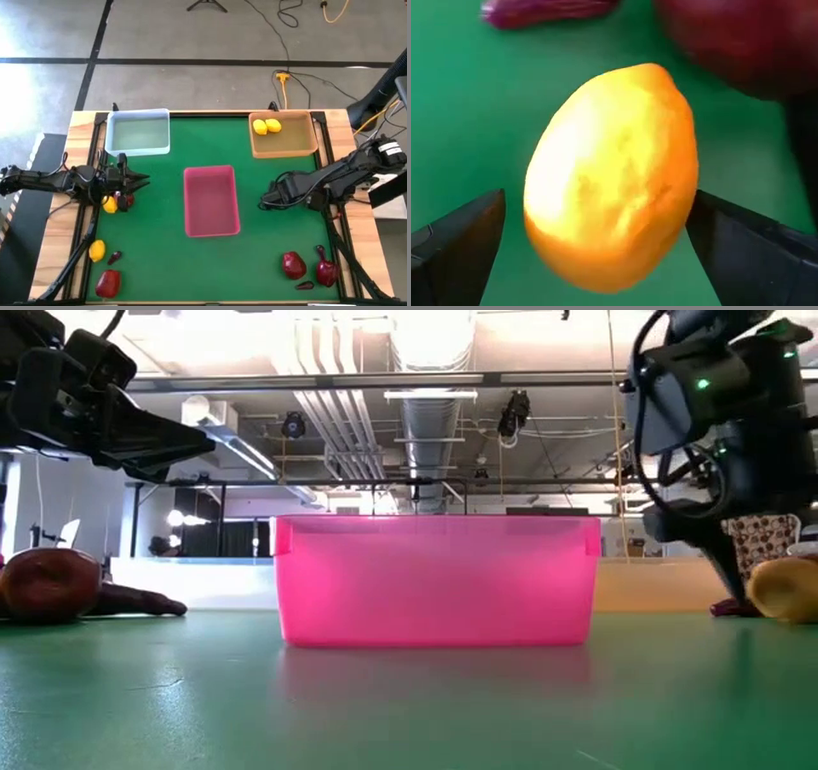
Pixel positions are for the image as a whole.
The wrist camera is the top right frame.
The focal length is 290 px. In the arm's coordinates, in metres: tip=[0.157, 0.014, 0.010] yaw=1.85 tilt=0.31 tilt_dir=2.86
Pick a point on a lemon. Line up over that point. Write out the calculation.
Lemon: pixel (609, 179)
Where the gripper would land: (602, 205)
Gap right in the image ≈ -0.005 m (measured in the arm's xy plane; from this camera angle, the point appears right of the landing spot)
Gap up in the image ≈ 0.015 m
Image right, in the arm's axes = (cos(yaw), sin(yaw)) = (cos(1.85), sin(1.85)) = (-0.276, 0.961)
Image up, in the arm's axes = (-sin(yaw), cos(yaw)) = (-0.961, -0.276)
Move = gap right × image right + gap up × image up = -0.005 × (-0.276, 0.961) + 0.015 × (-0.961, -0.276) = (-0.013, -0.009) m
Goal = tip + move = (0.157, 0.014) + (-0.013, -0.009) = (0.144, 0.005) m
Distance to move = √((-0.013)² + (-0.009)²) = 0.016 m
Already lined up (within 0.02 m)? 0.016 < 0.02, so yes
